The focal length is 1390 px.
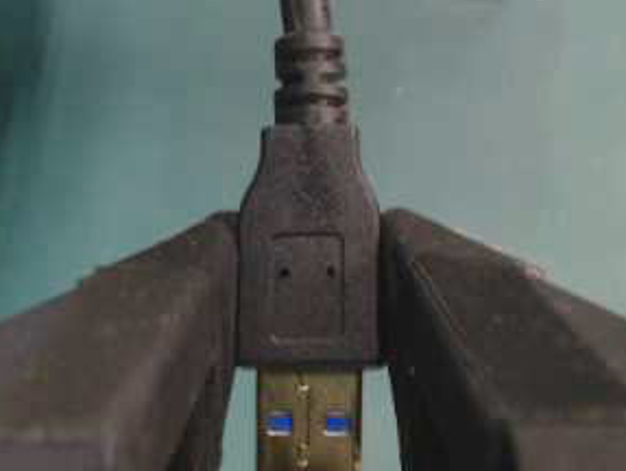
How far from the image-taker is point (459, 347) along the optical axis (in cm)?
10.1

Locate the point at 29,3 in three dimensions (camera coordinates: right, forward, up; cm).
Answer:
(-4.0, 19.4, 3.3)

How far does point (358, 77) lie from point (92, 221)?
4.5cm

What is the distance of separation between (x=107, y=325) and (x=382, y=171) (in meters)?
0.11

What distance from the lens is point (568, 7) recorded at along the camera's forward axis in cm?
21.7

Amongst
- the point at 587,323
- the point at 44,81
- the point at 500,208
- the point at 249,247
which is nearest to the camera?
the point at 587,323

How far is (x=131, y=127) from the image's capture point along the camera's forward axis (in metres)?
0.20

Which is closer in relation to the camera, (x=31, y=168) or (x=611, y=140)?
(x=31, y=168)

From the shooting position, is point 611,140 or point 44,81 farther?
point 611,140

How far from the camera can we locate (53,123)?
0.646 feet

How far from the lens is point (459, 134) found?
21.4 centimetres

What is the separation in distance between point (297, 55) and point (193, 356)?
45mm

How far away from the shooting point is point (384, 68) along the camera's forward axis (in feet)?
0.69

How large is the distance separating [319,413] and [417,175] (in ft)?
0.27

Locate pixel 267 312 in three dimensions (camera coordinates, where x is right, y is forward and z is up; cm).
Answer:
(-0.4, 13.6, -0.8)

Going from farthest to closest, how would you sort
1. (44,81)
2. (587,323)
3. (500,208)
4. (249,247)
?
1. (500,208)
2. (44,81)
3. (249,247)
4. (587,323)

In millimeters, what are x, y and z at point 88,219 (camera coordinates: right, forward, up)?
(-32, 200, 2)

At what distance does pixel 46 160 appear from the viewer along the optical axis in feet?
0.65

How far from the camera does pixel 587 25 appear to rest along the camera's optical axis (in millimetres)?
218

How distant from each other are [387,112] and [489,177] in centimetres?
2.0

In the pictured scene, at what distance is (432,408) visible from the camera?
0.377ft

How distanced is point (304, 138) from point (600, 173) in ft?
0.30

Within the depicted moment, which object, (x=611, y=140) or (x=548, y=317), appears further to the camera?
(x=611, y=140)
